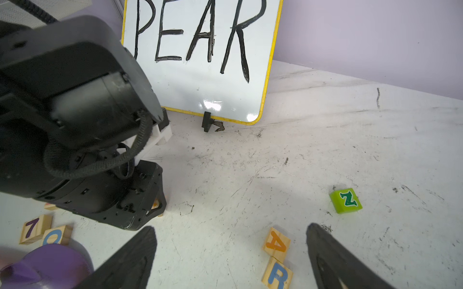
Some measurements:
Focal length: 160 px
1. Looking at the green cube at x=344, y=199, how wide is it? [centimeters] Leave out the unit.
3.5
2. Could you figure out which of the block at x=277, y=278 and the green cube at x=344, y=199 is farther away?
green cube
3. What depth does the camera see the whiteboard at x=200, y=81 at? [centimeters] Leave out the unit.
33.5
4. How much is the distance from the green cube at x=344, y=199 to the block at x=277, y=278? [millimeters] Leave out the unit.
144
